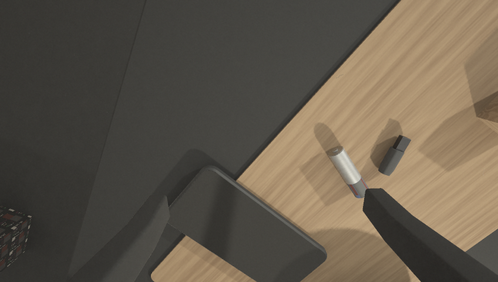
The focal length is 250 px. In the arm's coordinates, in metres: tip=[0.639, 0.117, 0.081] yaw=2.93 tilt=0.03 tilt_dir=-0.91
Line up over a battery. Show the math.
Battery: at (348, 171)
Going straight down, the gripper lands at: (260, 144)
Gap right in the picture ≈ 0.074 m
Gap up in the picture ≈ -0.020 m
Picture right, in the arm's axes = (cos(yaw), sin(yaw)) = (cos(2.93), sin(2.93)) = (-0.978, 0.210)
Picture up, in the arm's axes = (-sin(yaw), cos(yaw)) = (-0.210, -0.978)
Move = gap right × picture right + gap up × picture up = 0.074 × (-0.978, 0.210) + (-0.020) × (-0.210, -0.978) = (-0.068, 0.035) m
Goal = tip + move = (0.639, 0.117) + (-0.068, 0.035) = (0.571, 0.152) m
Length of the move = √((-0.068)² + 0.035²) = 0.076 m
Lined up to begin with (within 0.02 m)? 0.076 ≥ 0.02, so no
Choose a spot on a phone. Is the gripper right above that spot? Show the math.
Phone: at (244, 230)
Going straight down, the gripper lands at: (260, 144)
Gap right in the picture ≈ -0.018 m
Gap up in the picture ≈ -0.083 m
Picture right, in the arm's axes = (cos(yaw), sin(yaw)) = (cos(2.93), sin(2.93)) = (-0.978, 0.210)
Picture up, in the arm's axes = (-sin(yaw), cos(yaw)) = (-0.210, -0.978)
Move = gap right × picture right + gap up × picture up = -0.018 × (-0.978, 0.210) + (-0.083) × (-0.210, -0.978) = (0.035, 0.077) m
Goal = tip + move = (0.639, 0.117) + (0.035, 0.077) = (0.674, 0.194) m
Length of the move = √(0.035² + 0.077²) = 0.085 m
Lined up (within 0.02 m)? 0.085 ≥ 0.02, so no
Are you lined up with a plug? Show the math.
Plug: at (394, 155)
Going straight down, the gripper lands at: (260, 144)
Gap right in the picture ≈ 0.113 m
Gap up in the picture ≈ -0.008 m
Picture right, in the arm's axes = (cos(yaw), sin(yaw)) = (cos(2.93), sin(2.93)) = (-0.978, 0.210)
Picture up, in the arm's axes = (-sin(yaw), cos(yaw)) = (-0.210, -0.978)
Move = gap right × picture right + gap up × picture up = 0.113 × (-0.978, 0.210) + (-0.008) × (-0.210, -0.978) = (-0.109, 0.032) m
Goal = tip + move = (0.639, 0.117) + (-0.109, 0.032) = (0.530, 0.149) m
Length of the move = √((-0.109)² + 0.032²) = 0.114 m
Lined up (within 0.02 m)? 0.114 ≥ 0.02, so no
